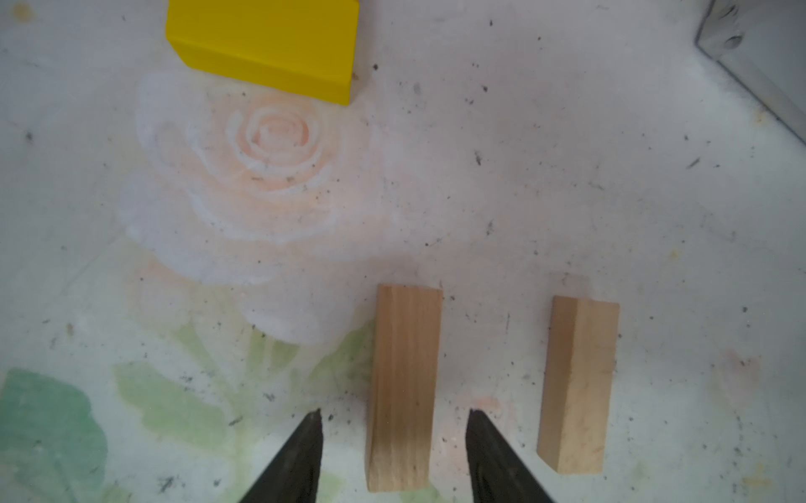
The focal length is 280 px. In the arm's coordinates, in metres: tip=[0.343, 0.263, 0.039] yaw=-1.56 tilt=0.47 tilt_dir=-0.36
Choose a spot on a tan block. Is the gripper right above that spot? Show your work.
Tan block: pixel (403, 388)
Going straight down, the gripper lands at: (385, 406)
Offset right in the picture ~ 0.007 m
Offset up in the picture ~ 0.006 m
Picture right, in the arm's axes = (cos(yaw), sin(yaw)) = (cos(-1.56), sin(-1.56)) = (0.011, -1.000)
Picture up, in the arm's axes = (-sin(yaw), cos(yaw)) = (1.000, 0.011)
Move = offset right * picture right + offset up * picture up = 0.007 * (0.011, -1.000) + 0.006 * (1.000, 0.011) = (0.006, -0.007) m
Target = tip + move = (0.343, 0.263) + (0.006, -0.007) = (0.349, 0.256) m
Length of the move = sqrt(0.006**2 + (-0.007)**2) = 0.009 m
Lined up (within 0.02 m)? 0.009 < 0.02, so yes
